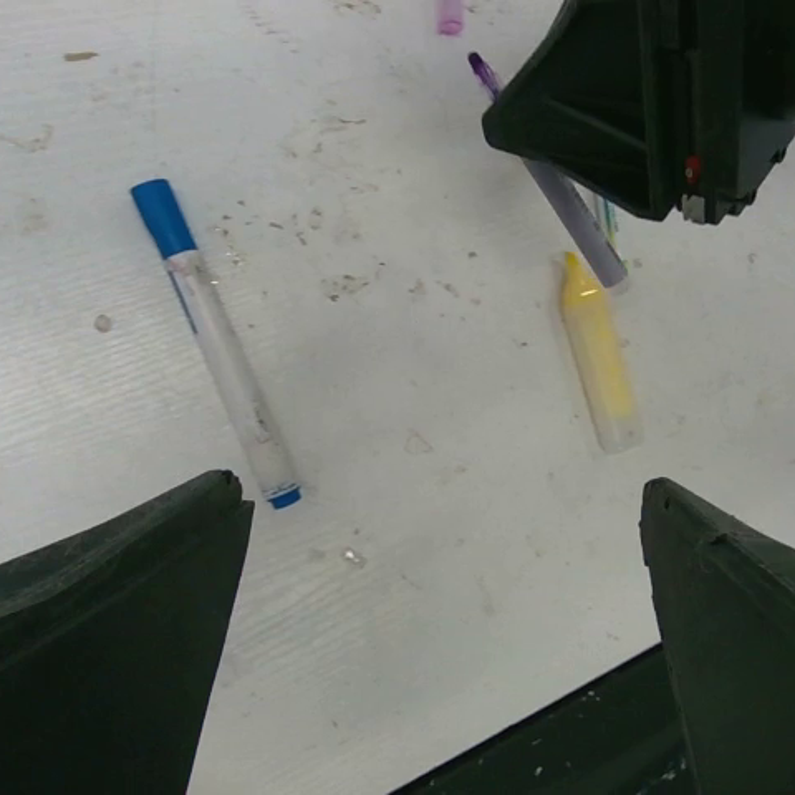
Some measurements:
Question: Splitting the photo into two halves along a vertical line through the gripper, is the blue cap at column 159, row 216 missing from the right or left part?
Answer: right

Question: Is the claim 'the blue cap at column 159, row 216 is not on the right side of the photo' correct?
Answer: yes

